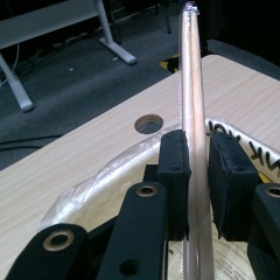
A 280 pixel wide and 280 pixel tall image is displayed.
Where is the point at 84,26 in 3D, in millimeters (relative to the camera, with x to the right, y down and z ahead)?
(-450, -946, 2168)

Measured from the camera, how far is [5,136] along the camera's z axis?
1459 mm

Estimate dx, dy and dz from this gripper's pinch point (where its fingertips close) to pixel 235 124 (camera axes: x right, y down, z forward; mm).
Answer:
(130, -32, 286)

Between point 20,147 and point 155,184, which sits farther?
point 20,147

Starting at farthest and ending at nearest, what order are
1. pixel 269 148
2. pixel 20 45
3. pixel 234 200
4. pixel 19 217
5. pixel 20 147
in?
1. pixel 20 45
2. pixel 20 147
3. pixel 19 217
4. pixel 269 148
5. pixel 234 200

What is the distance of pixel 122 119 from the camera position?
452mm

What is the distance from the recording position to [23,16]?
1.63 metres

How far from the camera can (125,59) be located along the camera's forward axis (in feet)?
5.87

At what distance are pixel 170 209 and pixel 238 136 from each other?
0.13 metres

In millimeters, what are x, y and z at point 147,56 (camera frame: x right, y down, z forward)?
(61, -606, 1843)

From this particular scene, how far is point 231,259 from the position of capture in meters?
0.24

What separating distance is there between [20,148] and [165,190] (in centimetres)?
144.4

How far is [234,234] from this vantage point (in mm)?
78

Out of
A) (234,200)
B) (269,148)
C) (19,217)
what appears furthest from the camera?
(19,217)

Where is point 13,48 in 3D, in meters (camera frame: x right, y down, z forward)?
(-0.853, -0.627, 1.845)

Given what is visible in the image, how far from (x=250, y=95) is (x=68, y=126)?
1153 mm

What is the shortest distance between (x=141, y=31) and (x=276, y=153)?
221.7 centimetres

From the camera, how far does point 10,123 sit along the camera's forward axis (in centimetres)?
154.0

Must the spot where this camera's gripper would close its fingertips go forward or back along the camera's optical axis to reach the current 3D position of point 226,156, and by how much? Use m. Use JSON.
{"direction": "back", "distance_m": 0.028}

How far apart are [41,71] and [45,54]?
263 millimetres

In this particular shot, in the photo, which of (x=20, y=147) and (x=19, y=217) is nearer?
(x=19, y=217)

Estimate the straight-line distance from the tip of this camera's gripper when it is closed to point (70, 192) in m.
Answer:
0.10

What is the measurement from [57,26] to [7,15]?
0.28 meters

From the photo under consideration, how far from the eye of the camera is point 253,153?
7.07 inches

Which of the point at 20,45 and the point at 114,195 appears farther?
the point at 20,45

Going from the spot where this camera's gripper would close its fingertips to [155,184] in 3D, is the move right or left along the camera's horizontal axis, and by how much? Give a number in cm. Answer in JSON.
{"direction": "left", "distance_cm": 2.1}

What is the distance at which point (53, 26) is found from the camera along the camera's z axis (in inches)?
68.62
